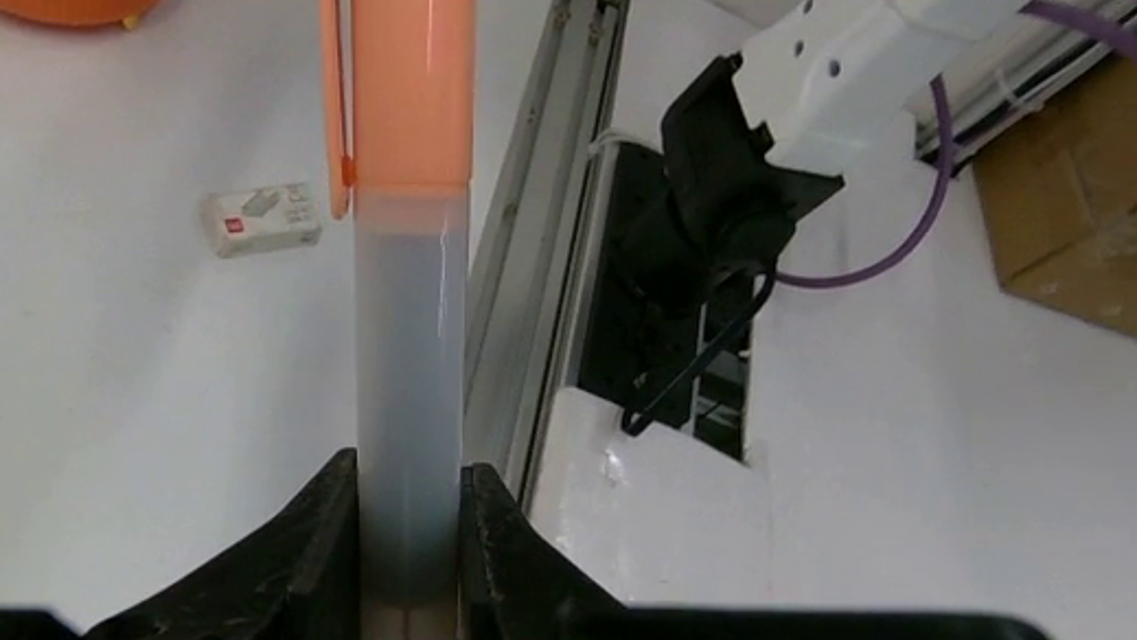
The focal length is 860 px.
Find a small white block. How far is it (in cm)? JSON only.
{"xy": [274, 218], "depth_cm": 44.7}
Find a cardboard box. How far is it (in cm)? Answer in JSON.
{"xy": [1063, 180], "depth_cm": 63.8}
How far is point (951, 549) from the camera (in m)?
0.541
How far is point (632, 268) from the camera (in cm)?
51.5
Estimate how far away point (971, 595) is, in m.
0.531
